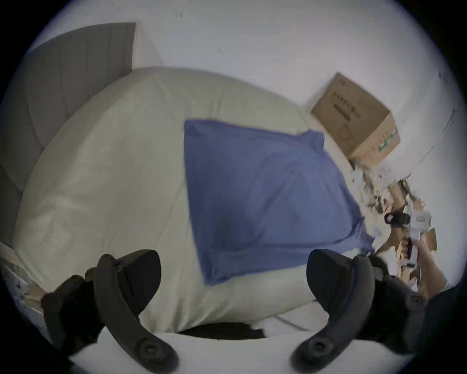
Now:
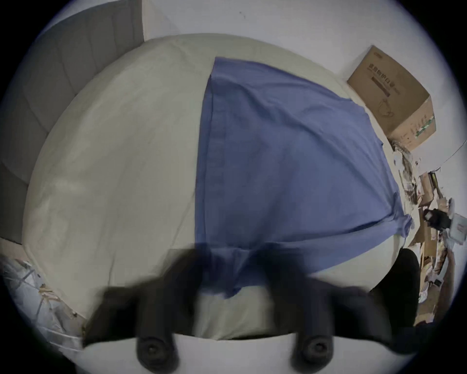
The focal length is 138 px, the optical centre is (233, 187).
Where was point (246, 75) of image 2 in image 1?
[208, 122]
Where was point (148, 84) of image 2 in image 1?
[134, 128]
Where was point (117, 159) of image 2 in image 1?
[113, 188]
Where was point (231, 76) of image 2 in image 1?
[196, 124]
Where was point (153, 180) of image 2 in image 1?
[139, 204]
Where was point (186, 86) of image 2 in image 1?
[162, 133]
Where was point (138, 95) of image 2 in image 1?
[126, 137]
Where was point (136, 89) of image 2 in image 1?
[125, 131]
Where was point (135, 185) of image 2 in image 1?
[127, 207]
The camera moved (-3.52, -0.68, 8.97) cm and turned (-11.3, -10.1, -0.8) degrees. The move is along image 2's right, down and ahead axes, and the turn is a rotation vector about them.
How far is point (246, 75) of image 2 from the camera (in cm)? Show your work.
Same point in image 1: (208, 122)
Lens distortion: too large to triangulate
Depth ≈ 24.4 cm
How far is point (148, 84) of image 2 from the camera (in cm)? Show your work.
Same point in image 1: (134, 128)
Lens distortion: too large to triangulate
Depth ≈ 19.1 cm
